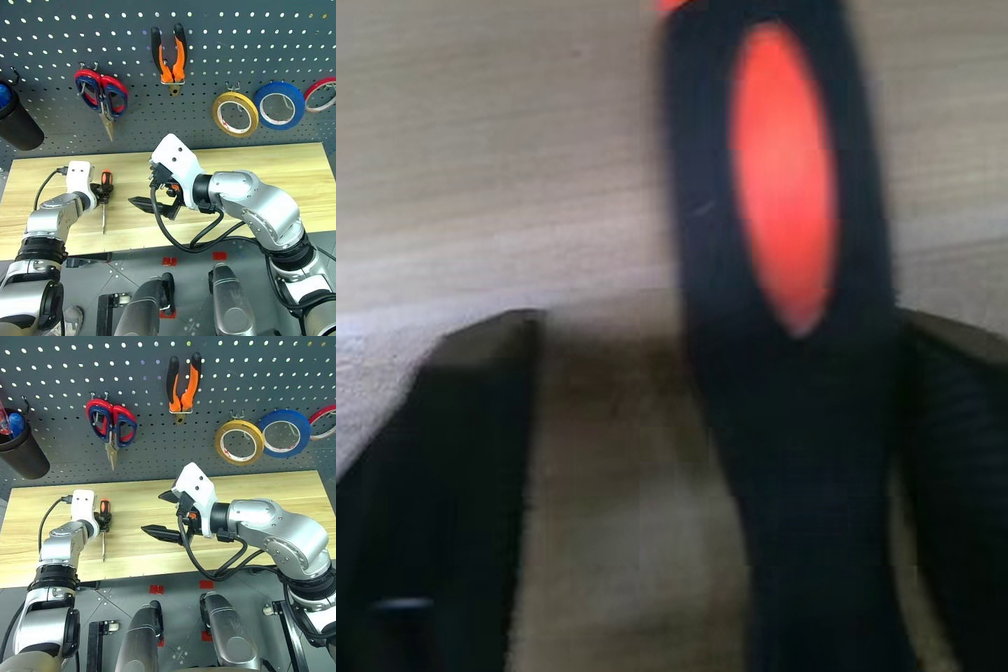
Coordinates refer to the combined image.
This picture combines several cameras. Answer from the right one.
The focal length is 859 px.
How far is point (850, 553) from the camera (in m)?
0.09
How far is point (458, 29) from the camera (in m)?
0.12
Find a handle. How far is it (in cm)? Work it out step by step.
Pixel: (783, 384)
Edges: (685, 350), (899, 326)
Span in the image = sqrt((899 - 685)^2 + (350 - 326)^2) = 215 px
True span ≈ 2.3 cm
Depth = focal length * true span / span in the image = 859 * 2.3 / 215 = 9.2 cm
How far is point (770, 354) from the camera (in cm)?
9.0
